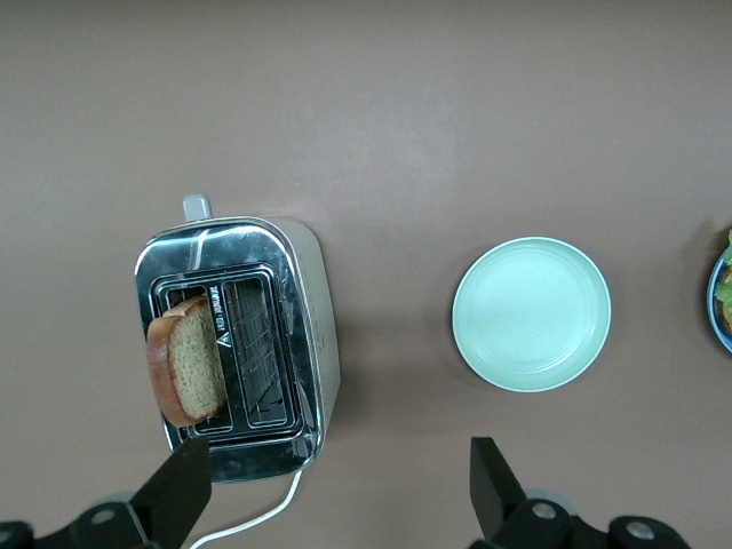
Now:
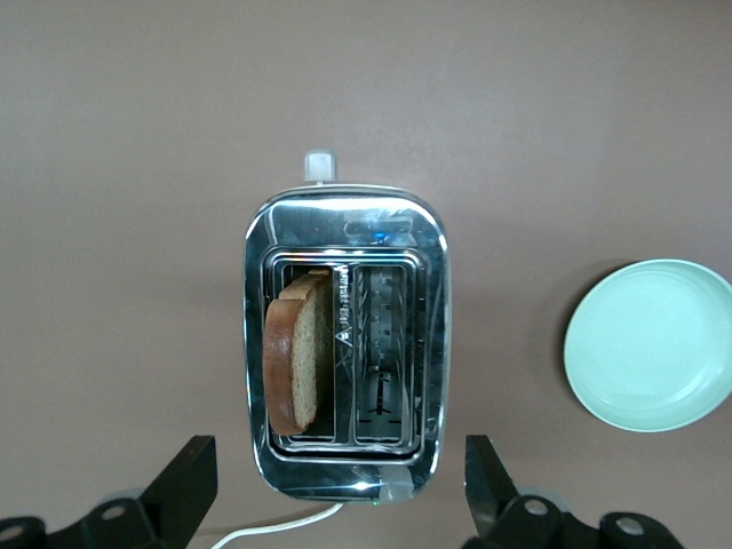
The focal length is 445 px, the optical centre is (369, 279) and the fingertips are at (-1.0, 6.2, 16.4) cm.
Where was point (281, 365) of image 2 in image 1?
[161, 368]
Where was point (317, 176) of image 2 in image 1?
[195, 216]
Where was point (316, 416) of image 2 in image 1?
[217, 411]
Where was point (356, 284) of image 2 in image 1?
[226, 297]
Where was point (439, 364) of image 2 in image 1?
[304, 351]
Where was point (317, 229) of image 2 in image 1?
[186, 258]
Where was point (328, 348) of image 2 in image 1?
[216, 352]
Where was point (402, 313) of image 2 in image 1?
[268, 315]
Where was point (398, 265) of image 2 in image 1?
[255, 277]
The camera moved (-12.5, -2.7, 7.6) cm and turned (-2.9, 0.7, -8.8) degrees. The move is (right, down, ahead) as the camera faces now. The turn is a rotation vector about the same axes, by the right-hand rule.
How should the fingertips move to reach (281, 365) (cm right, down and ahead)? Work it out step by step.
In image 1: (161, 368)
Lens distortion: small
Corrected for the turn = (161, 368) rotated by (2.9, -0.7, 8.8) degrees = (146, 312)
Parallax in x = 146 - 281 = -135 px
Pixels from centre = 146 - 369 = -223 px
Depth = (focal length * move right - pixels from centre * move ahead) / parallax = (445 * (-12.5) - (-223) * 7.6) / (-135) = (-5562.5 - (-1694.8)) / (-135) = -3867.7 / (-135) = 28.6 cm
Right of the camera = (x - centre x) * depth / focal length = (281 - 369) * 28.6 / 445 = -5.7 cm
Down from the camera = (y - centre y) * depth / focal length = (365 - 279) * 28.6 / 445 = 5.5 cm
From the fingertips = (right, down, depth) - fingertips = (-5.7, 5.5, 28.6) - (-1.0, 6.2, 16.4) = (-4.7, -0.7, 12.2) cm
If I closed now, would that point be between the fingertips? no
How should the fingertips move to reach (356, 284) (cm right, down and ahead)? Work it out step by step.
In image 1: (226, 297)
Lens distortion: small
Corrected for the turn = (226, 297) rotated by (2.9, -0.7, 8.8) degrees = (221, 252)
Parallax in x = 221 - 356 = -135 px
Pixels from centre = 221 - 369 = -148 px
Depth = (focal length * move right - pixels from centre * move ahead) / parallax = (445 * (-12.5) - (-148) * 7.6) / (-135) = (-5562.5 - (-1124.8)) / (-135) = -4437.7 / (-135) = 32.9 cm
Right of the camera = (x - centre x) * depth / focal length = (356 - 369) * 32.9 / 445 = -1.0 cm
Down from the camera = (y - centre y) * depth / focal length = (284 - 279) * 32.9 / 445 = 0.4 cm
From the fingertips = (right, down, depth) - fingertips = (-1.0, 0.4, 32.9) - (-1.0, 6.2, 16.4) = (0.0, -5.8, 16.5) cm
If I closed now, would that point be between the fingertips? no
